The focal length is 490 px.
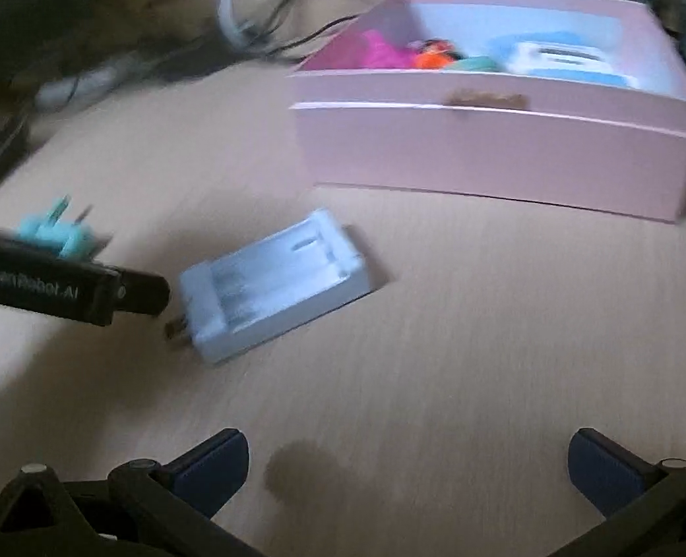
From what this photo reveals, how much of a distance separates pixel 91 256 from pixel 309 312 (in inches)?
6.36

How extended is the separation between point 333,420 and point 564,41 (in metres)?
0.287

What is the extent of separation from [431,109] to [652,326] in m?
0.136

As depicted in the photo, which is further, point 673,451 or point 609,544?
point 673,451

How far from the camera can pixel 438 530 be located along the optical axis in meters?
0.132

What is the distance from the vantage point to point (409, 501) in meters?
0.141

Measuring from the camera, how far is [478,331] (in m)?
0.181

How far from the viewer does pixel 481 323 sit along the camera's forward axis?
7.22 inches

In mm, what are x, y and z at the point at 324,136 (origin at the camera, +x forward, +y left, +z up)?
(250, 11, 74)

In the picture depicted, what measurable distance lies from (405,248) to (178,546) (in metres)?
0.175

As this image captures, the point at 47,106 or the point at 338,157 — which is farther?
the point at 47,106

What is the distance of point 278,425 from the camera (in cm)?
17.1

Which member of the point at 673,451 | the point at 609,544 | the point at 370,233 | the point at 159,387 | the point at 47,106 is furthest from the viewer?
the point at 47,106

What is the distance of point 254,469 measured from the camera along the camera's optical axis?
0.160m

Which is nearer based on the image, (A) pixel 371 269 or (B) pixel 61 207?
(A) pixel 371 269

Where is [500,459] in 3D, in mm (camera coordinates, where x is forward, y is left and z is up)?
(144, -49, -58)

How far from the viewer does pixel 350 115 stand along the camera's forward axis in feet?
0.772

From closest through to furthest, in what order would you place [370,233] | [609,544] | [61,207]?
1. [609,544]
2. [370,233]
3. [61,207]

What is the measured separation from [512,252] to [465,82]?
0.079 m

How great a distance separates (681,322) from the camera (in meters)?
0.162

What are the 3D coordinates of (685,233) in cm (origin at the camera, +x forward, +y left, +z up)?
(19.5, -16.2, 2.5)

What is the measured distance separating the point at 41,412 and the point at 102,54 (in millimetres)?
534

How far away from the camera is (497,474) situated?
0.141 meters
